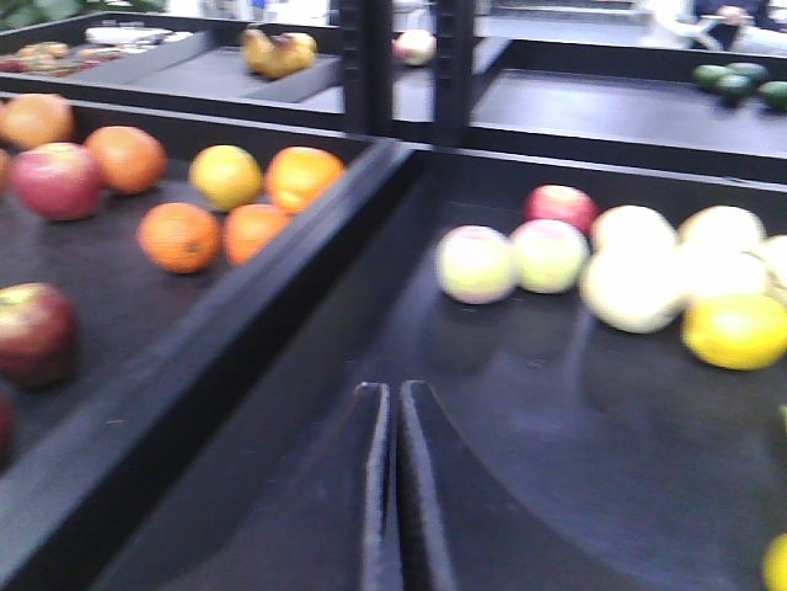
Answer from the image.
Along the gripper frame's vertical axis, how far is the yellow fruit at <775, 550> from where the gripper points? Round it. Reply in plain English. -> The up/down offset of the yellow fruit at <775, 550> from the tool axis, in the tool frame, is 20 cm down.
In the approach direction, what's the distance between the fingertips and the yellow fruit at <775, 550>? Round it. Reply in plain English. -> Counting only the direction the gripper points, the yellow fruit at <775, 550> is ahead of the jaw tips by 16 cm.
On which side, left or right, of the fingers is the yellow fruit at <775, 550>? Reply in plain English. -> The yellow fruit at <775, 550> lies to the gripper's right.
